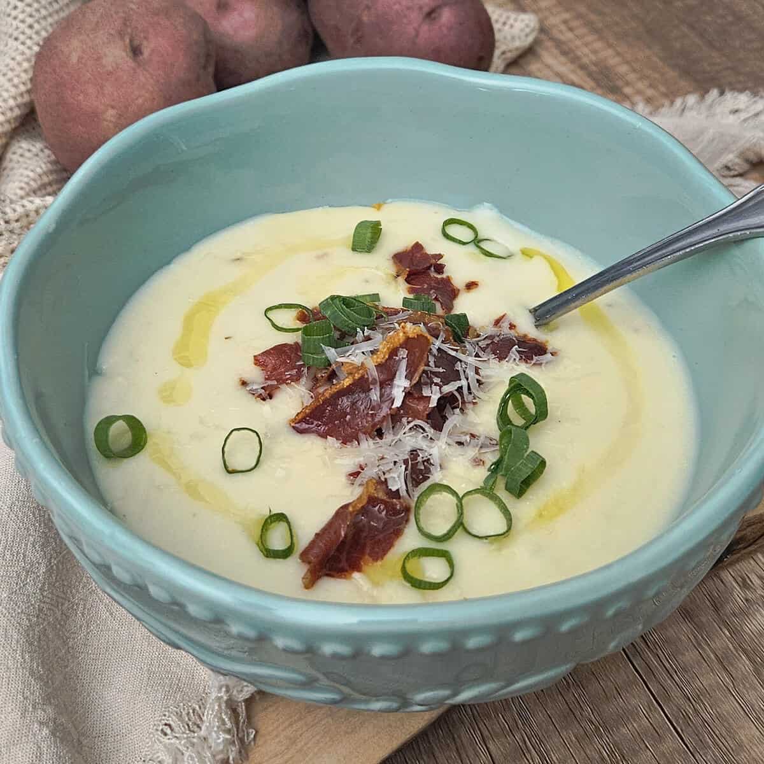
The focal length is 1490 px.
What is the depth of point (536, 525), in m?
0.304
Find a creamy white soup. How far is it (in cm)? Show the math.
Pixel: (387, 408)
Edge pixels: (89, 389), (694, 426)
Size in pixels = √((694 - 89)² + (426 - 389)²) = 606 px
Actual size ≈ 13.1 cm
Distance from the camera = focal length × actual size / size in pixels = 1490 × 13.1 / 606 = 32.2 cm
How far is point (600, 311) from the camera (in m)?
0.355
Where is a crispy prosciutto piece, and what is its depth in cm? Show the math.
Pixel: (367, 389)
Edge pixels: (314, 433), (428, 337)
Size in pixels = √((428 - 314)² + (433 - 337)²) = 149 px
Actual size ≈ 3.2 cm
Distance from the camera = focal length × actual size / size in pixels = 1490 × 3.2 / 149 = 32.0 cm
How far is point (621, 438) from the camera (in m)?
0.325
